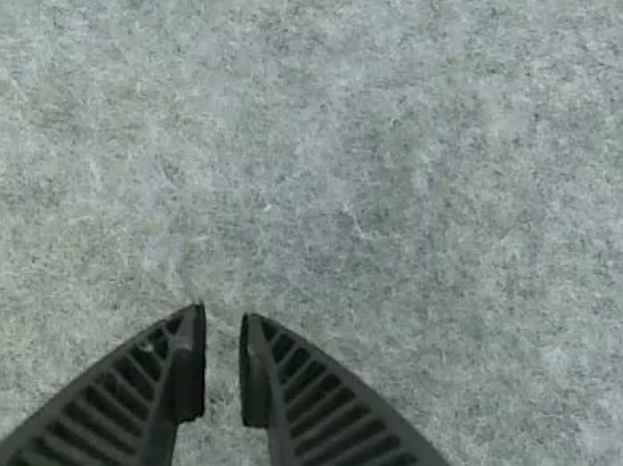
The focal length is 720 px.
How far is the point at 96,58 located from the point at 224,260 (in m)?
0.080

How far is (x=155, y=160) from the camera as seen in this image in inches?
8.85

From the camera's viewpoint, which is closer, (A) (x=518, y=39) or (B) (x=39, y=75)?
(B) (x=39, y=75)

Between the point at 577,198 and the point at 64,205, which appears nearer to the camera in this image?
the point at 64,205

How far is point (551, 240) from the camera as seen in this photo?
24.4 centimetres

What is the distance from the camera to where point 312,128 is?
0.239m

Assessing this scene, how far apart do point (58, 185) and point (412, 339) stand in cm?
11.8

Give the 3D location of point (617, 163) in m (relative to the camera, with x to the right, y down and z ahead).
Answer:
(0.107, -0.025, 0.259)

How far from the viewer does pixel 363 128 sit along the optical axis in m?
0.243

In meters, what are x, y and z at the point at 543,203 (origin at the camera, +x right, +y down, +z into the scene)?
(0.078, -0.010, 0.248)

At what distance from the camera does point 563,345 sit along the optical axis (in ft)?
0.764

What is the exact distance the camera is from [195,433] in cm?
20.2

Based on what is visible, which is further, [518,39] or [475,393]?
[518,39]

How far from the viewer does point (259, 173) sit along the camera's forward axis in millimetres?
231

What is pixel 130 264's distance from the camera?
21.3cm

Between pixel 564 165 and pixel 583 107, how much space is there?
0.026 m

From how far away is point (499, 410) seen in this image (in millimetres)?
222

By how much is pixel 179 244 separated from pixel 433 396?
0.089m

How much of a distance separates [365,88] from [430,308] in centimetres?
7.9

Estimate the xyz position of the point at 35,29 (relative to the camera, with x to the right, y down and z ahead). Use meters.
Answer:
(-0.090, -0.066, 0.230)

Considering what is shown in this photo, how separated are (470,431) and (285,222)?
0.084m
